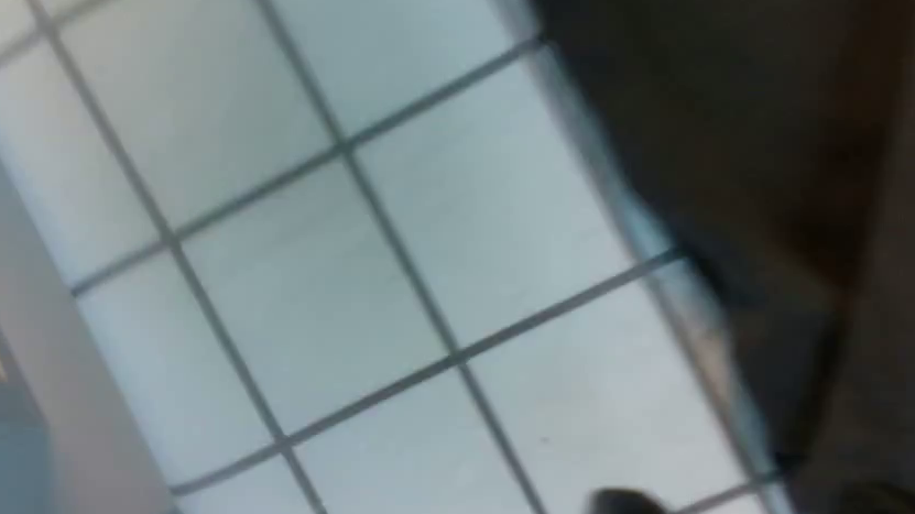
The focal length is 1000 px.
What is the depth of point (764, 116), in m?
0.190
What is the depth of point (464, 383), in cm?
20.6
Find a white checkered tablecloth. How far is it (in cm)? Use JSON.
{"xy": [338, 307], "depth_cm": 20.6}
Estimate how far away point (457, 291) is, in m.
0.203
